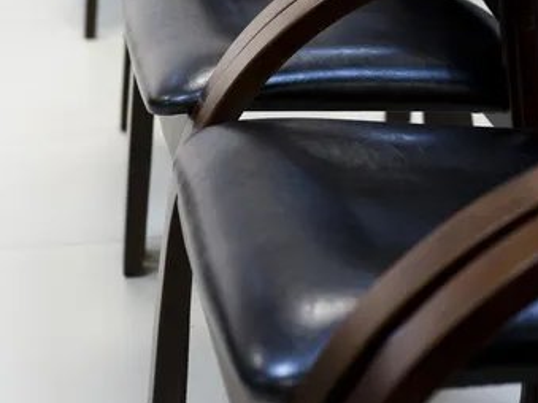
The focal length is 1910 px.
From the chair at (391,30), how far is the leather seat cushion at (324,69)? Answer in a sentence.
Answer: The 3D distance between the chair at (391,30) and the leather seat cushion at (324,69) comes to 0.15 m.
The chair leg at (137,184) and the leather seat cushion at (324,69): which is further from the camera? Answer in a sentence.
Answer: In this photo, of the chair leg at (137,184) and the leather seat cushion at (324,69), the more distant one is the chair leg.
